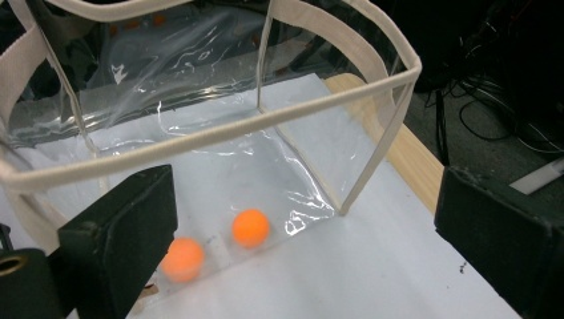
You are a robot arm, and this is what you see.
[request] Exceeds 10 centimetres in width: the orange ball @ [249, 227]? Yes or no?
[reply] No.
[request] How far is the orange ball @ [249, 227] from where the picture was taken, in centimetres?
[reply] 30.2 centimetres.
